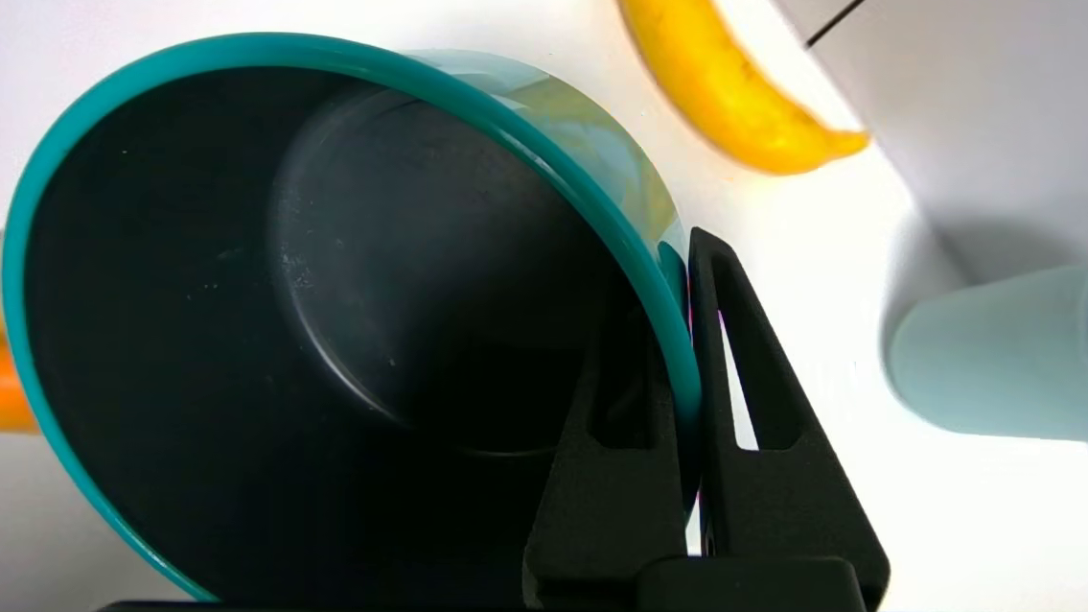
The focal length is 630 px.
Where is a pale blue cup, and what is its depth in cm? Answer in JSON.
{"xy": [1064, 352], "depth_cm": 22.6}
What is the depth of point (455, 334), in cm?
12.7
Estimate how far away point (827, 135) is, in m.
0.308
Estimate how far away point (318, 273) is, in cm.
12.1
